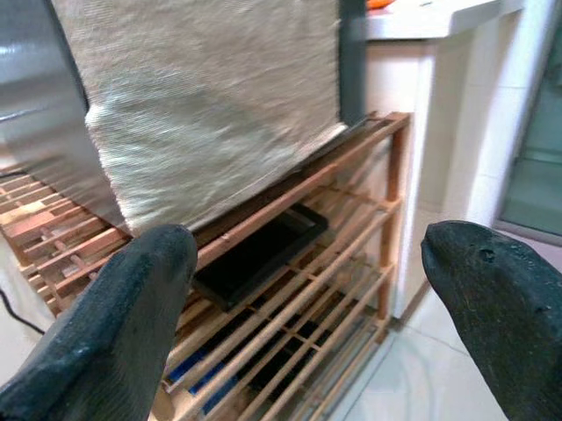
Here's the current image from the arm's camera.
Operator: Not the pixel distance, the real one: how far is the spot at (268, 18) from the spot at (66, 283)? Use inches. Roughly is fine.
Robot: Just about 12 inches.
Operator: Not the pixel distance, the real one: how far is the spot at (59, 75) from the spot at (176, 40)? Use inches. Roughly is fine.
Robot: Just about 4 inches.
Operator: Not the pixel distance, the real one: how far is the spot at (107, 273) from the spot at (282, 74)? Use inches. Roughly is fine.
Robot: Just about 14 inches.
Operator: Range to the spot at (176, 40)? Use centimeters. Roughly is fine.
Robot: Looks like 28 centimeters.
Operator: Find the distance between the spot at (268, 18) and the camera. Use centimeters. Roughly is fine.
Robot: I'd estimate 34 centimeters.
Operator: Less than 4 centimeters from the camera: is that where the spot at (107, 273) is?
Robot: No
